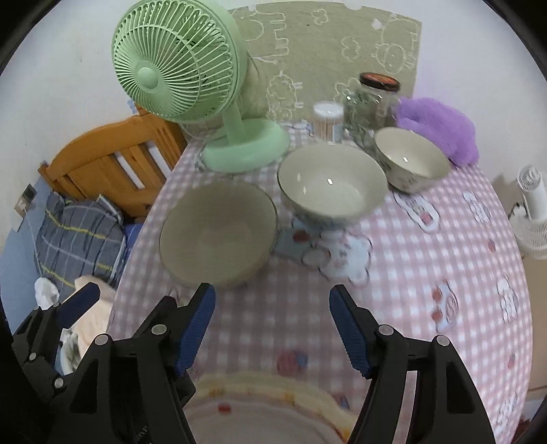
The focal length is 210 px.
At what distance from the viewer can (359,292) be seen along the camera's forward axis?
217 mm

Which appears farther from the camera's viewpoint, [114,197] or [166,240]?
[114,197]

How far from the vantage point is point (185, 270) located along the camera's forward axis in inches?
7.55

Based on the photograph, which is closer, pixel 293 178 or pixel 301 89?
pixel 293 178

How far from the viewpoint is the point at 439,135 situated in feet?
0.905

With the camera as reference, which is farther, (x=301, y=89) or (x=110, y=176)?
(x=110, y=176)

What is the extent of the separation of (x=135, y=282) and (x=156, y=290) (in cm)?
4.7

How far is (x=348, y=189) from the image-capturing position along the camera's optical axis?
263 mm

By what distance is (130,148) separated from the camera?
0.483 m

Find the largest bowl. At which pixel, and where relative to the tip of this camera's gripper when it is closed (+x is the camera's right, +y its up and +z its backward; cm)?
[218,236], offset (-6.3, 3.4, -11.4)

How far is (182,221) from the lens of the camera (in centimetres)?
22.6

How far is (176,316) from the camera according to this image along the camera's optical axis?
81 mm

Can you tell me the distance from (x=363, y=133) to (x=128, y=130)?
22.60 inches

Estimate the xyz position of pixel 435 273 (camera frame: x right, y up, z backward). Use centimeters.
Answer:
(21.1, -5.0, -20.9)

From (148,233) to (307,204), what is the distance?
255mm

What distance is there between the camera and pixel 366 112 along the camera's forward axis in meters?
0.286

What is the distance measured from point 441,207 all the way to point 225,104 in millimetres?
356

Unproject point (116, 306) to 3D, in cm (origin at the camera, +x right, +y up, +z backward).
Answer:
(-23.3, -10.9, -24.0)
